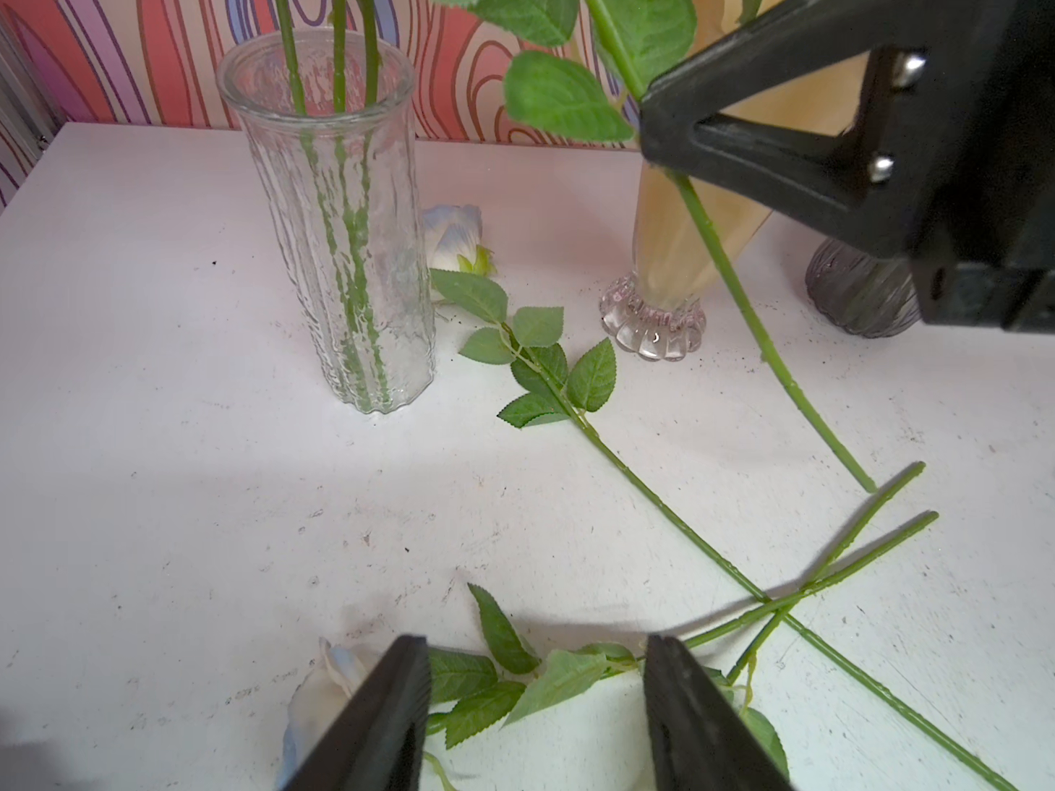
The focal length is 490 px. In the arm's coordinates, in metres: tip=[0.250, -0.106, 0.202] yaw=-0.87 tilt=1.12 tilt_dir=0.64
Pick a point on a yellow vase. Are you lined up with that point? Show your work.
Yellow vase: at (654, 317)
Going straight down, the gripper lands at: (487, 729)
Offset right in the image ≈ 0.118 m
Offset up in the image ≈ 0.260 m
Image right, in the arm's axes = (cos(yaw), sin(yaw)) = (cos(-0.87), sin(-0.87)) = (0.645, -0.764)
Image up, in the arm's axes = (-sin(yaw), cos(yaw)) = (0.764, 0.645)
Move = offset right × image right + offset up × image up = 0.118 × (0.645, -0.764) + 0.260 × (0.764, 0.645) = (0.275, 0.078) m
Target = tip + move = (0.250, -0.106) + (0.275, 0.078) = (0.525, -0.028) m
Distance to move = √(0.275² + 0.078²) = 0.286 m
Lined up (within 0.02 m)? 0.286 ≥ 0.02, so no
